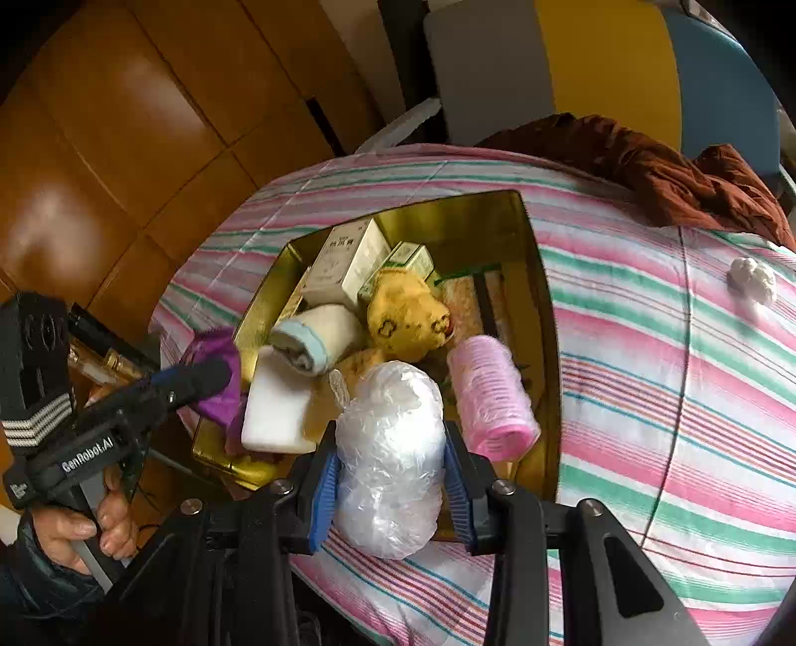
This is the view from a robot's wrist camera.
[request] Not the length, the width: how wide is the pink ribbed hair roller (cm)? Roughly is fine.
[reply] About 4 centimeters.
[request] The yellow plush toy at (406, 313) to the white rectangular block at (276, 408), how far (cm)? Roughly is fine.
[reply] About 12 centimeters.
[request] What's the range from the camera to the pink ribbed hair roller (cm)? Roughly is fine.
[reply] About 14 centimeters.
